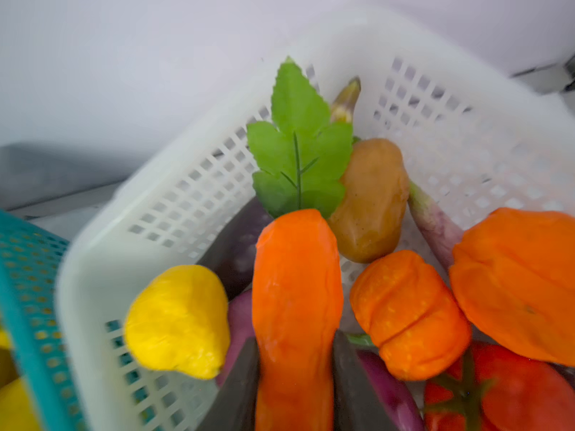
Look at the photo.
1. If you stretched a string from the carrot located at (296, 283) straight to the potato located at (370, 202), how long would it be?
10.2 cm
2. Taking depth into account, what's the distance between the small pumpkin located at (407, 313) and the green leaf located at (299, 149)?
10.1 cm
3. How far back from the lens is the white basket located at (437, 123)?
15.2 cm
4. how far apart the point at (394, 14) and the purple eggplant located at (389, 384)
20.4 cm
